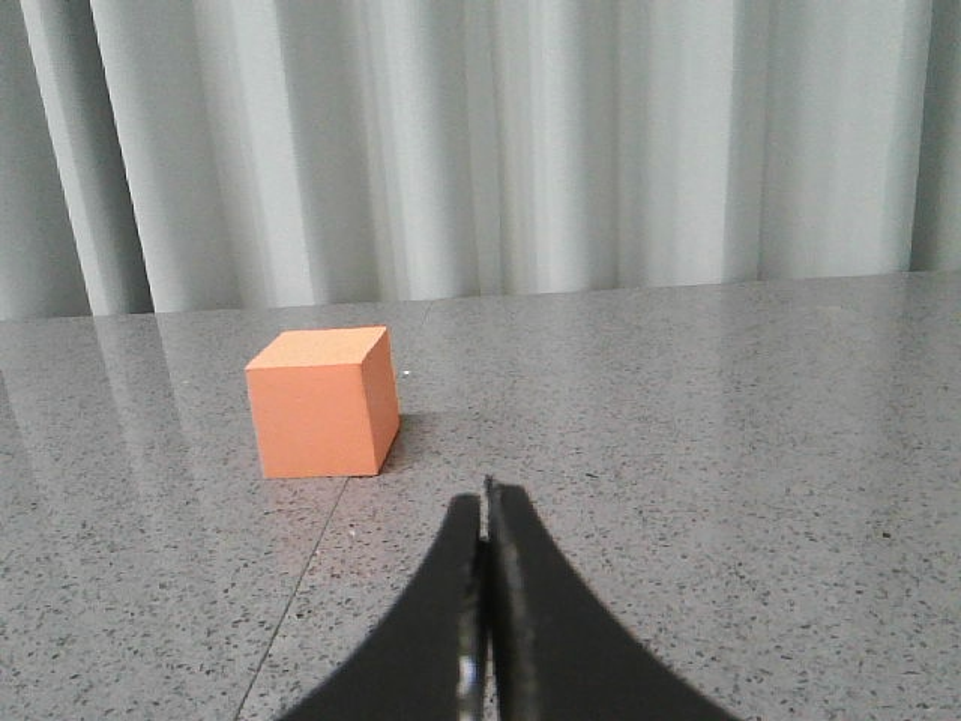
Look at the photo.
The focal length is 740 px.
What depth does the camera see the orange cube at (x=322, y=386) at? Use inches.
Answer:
Around 14.5 in.
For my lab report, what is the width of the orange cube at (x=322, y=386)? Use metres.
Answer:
Around 0.080 m.
